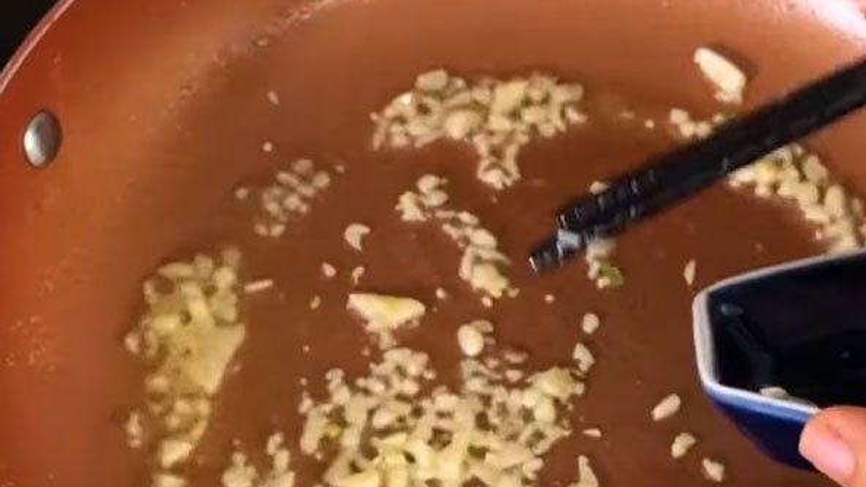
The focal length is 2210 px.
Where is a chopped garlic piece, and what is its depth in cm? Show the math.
Position in the image: (385, 310)
Edges: (348, 307), (424, 313)
Apparent span = sqrt((424 - 348)^2 + (313 - 307)^2) = 76 px
Physical span: about 1.7 cm
Depth = focal length * physical span / apparent span = 2210 * 1.7 / 76 = 49.4 cm
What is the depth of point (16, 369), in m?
0.497
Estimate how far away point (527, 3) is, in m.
0.546
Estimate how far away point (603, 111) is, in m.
0.530
